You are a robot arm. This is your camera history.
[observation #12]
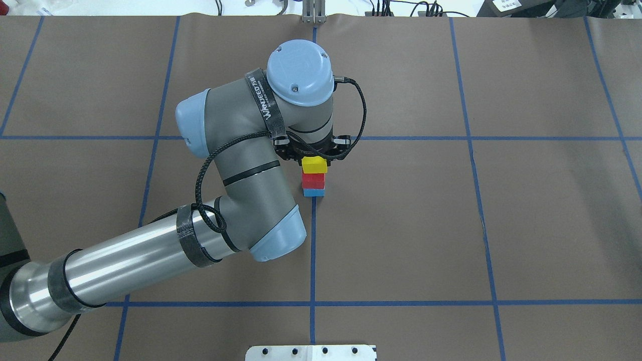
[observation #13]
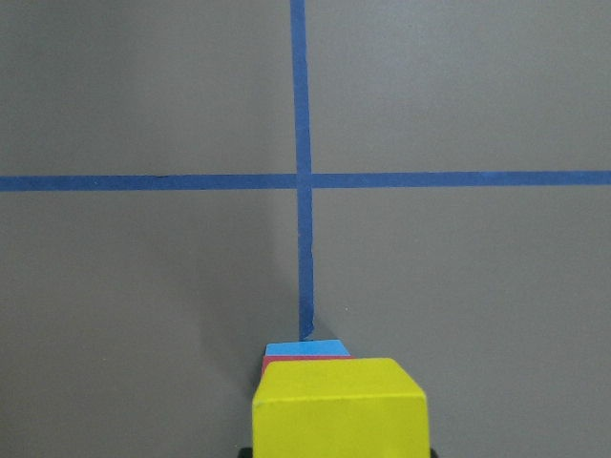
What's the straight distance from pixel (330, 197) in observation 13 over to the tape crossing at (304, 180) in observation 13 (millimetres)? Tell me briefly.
About 21 millimetres.

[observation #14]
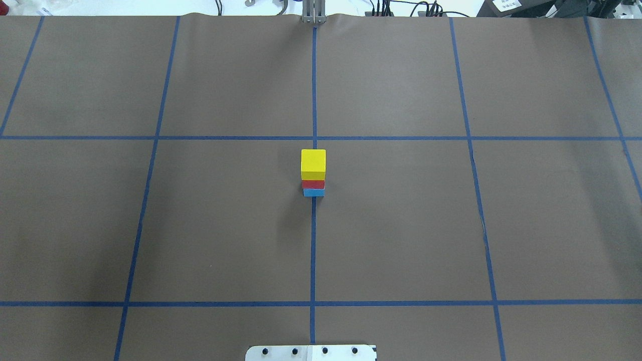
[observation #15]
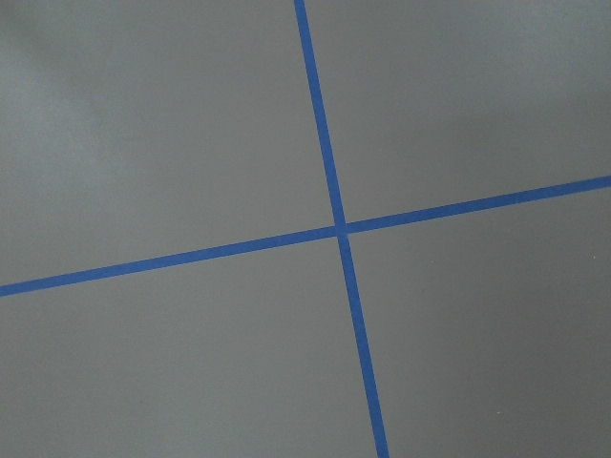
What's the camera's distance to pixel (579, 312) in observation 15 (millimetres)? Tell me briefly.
Its depth is about 394 millimetres.

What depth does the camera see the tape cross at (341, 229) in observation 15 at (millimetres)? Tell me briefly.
I'd estimate 416 millimetres.

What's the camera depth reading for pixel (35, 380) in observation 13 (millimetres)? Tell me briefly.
I'd say 284 millimetres.

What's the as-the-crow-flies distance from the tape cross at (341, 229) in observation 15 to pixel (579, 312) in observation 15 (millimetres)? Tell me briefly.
About 225 millimetres, straight-line.

